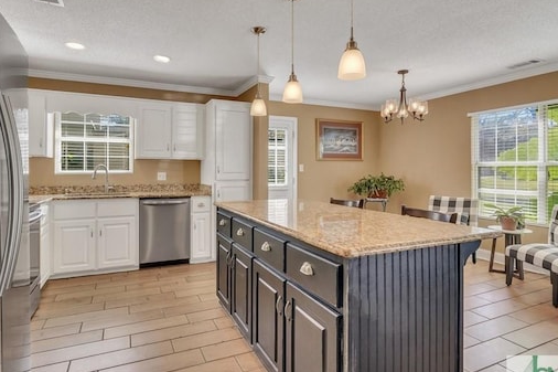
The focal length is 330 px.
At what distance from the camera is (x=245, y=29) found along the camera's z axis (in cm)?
282

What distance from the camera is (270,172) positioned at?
18.2 ft

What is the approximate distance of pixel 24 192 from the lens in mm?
1522

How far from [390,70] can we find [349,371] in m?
3.65

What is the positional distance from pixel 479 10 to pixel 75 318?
4.06 metres

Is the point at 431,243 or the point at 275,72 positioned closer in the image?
the point at 431,243

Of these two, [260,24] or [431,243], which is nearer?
[431,243]

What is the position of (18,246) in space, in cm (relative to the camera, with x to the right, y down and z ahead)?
(-96, 22, 119)

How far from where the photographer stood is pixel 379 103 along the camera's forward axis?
6006mm

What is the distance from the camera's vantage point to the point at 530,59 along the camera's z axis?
367cm

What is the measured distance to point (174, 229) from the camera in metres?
4.17

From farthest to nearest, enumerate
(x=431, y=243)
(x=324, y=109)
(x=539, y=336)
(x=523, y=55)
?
1. (x=324, y=109)
2. (x=523, y=55)
3. (x=539, y=336)
4. (x=431, y=243)

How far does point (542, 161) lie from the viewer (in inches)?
161

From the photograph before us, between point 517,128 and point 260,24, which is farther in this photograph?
point 517,128

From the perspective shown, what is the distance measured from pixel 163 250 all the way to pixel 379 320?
131 inches

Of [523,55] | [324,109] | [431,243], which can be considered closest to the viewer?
[431,243]

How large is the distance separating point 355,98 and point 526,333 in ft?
13.3

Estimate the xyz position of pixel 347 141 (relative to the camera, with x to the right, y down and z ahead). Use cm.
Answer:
(126, -82, 610)

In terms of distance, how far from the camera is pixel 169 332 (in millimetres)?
2525

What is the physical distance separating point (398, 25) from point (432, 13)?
286mm

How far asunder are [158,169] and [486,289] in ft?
13.9

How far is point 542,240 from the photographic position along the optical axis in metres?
4.17

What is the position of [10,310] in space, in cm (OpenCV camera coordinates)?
(-108, 50, 132)
